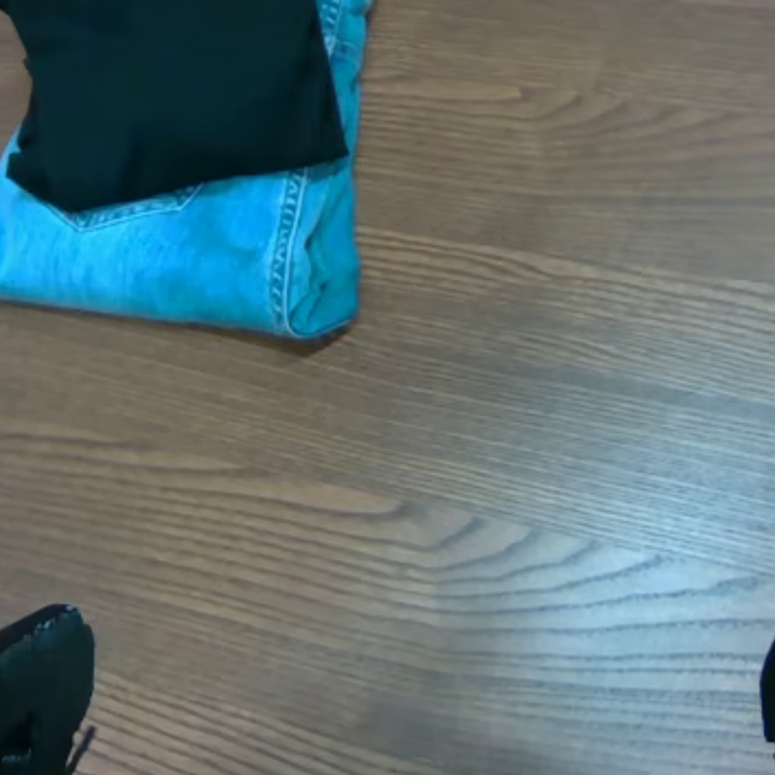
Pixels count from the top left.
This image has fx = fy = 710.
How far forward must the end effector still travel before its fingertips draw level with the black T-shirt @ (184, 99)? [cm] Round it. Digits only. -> 35
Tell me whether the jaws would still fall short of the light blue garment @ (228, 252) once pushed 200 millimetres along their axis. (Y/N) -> Y
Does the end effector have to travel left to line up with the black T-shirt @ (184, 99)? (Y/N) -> Y
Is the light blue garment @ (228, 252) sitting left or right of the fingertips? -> left
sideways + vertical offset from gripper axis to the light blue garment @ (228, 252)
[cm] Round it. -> left by 12; down by 3
